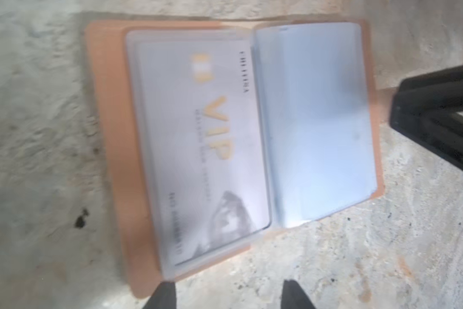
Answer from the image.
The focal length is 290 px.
Depth of the whitish-blue credit card at (318,121) from the viewer in centimeters? Number only.
Answer: 15.1
do i go right to grab the tan-pink card holder at (111,125)? (yes/no)
Answer: no
Where in the image do you see the pale VIP credit card, and how far from the camera (in centimeters)?
Answer: (201,143), 12.4 cm
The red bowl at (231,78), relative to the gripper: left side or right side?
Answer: not in this picture
